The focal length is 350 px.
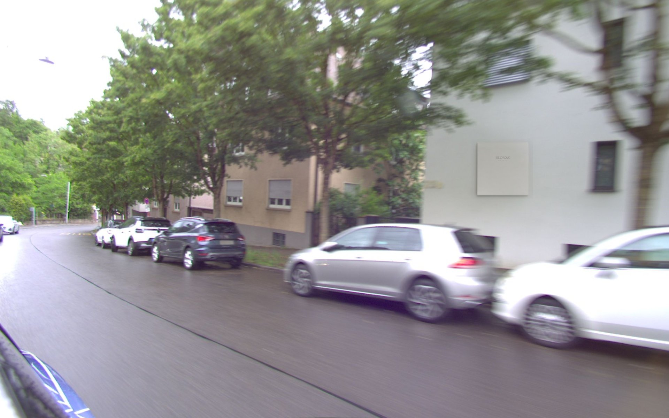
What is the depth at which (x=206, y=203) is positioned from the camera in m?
28.8

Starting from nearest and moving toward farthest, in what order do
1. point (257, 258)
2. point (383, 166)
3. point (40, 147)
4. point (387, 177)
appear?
point (257, 258) < point (383, 166) < point (387, 177) < point (40, 147)

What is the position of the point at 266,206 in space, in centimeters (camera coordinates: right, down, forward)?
(-338, -9, 1871)

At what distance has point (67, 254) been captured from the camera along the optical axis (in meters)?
14.3

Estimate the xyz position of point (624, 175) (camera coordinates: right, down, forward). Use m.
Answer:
(7.15, -0.75, 8.40)

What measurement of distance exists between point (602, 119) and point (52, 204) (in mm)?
88999

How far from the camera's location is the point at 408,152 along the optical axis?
19.7 metres

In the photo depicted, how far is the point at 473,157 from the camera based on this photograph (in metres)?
10.8

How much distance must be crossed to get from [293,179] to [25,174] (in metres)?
83.8

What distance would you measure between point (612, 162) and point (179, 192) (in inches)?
813

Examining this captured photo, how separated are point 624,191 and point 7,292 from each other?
13.8 meters

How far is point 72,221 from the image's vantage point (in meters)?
72.8

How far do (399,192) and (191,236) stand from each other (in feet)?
47.2

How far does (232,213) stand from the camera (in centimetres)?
2115

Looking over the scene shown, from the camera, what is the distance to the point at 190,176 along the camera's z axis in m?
17.0

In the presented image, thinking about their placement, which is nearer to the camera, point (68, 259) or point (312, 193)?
point (68, 259)

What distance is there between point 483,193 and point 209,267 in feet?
28.9

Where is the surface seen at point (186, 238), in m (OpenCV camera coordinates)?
(-4.13, 0.87, 10.08)

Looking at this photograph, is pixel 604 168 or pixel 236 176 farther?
pixel 236 176

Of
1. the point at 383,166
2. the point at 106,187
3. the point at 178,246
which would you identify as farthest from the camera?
the point at 106,187

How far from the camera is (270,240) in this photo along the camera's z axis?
18.3 m

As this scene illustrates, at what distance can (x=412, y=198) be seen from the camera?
18.6m

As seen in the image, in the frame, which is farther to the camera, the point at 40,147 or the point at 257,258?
the point at 40,147
